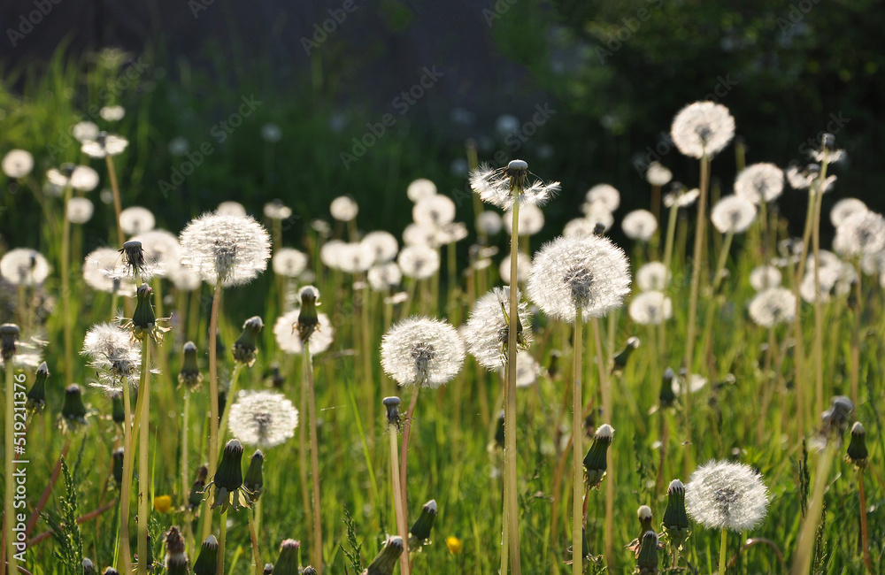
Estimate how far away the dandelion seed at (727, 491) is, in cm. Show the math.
Endpoints: (685, 495), (768, 496)
Real span ≈ 3.9 cm
Span in the image = √((768 − 685)² + (496 − 495)²) = 83 px
Focal length ≈ 2980 px
Distance from the camera = focal length × real span / span in the image = 2980 × 3.9 / 83 = 140.0 cm
